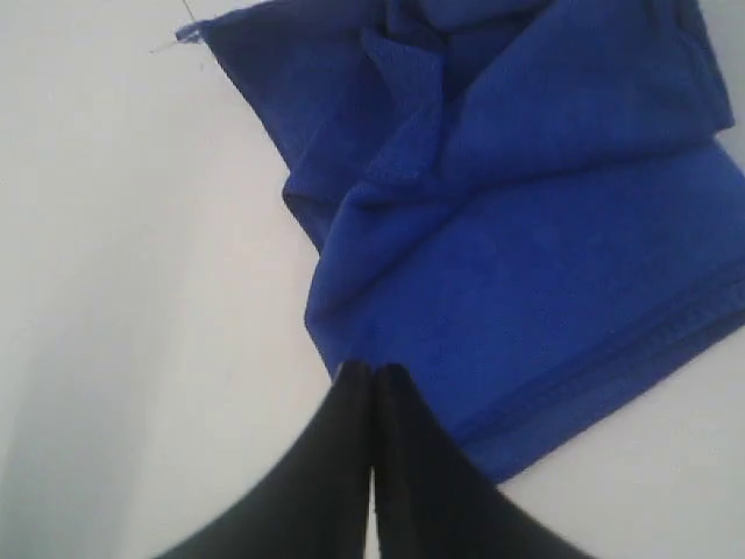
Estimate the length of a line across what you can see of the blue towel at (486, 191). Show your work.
True span ≈ 15.9 cm
Endpoints: (318, 265), (724, 87)
Span in the image = √((724 - 318)² + (265 - 87)²) = 443 px
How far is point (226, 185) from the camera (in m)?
0.337
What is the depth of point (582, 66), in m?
0.206
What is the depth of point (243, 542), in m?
0.060
